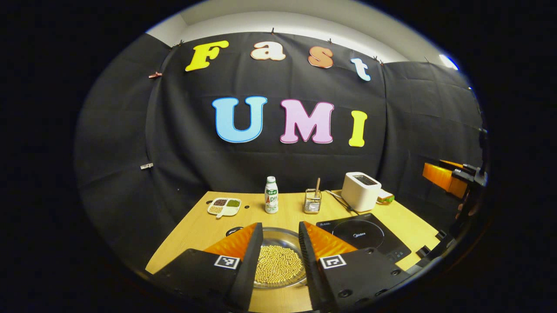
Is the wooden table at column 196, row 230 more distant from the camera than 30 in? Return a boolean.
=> False
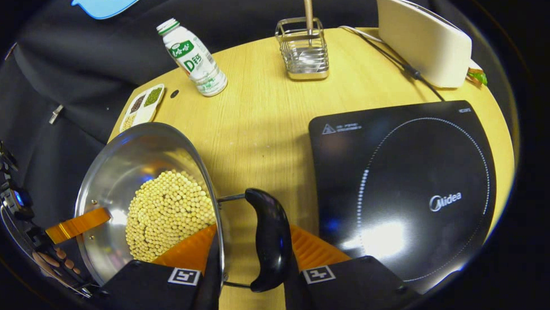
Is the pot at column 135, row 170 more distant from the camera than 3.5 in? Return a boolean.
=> True
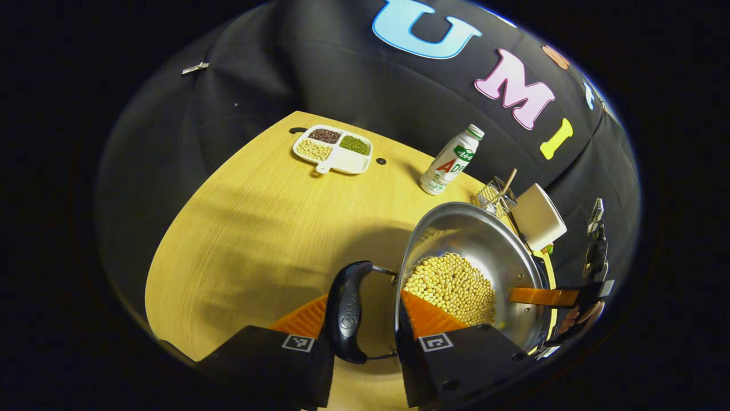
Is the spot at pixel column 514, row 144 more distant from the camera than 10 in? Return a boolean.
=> True
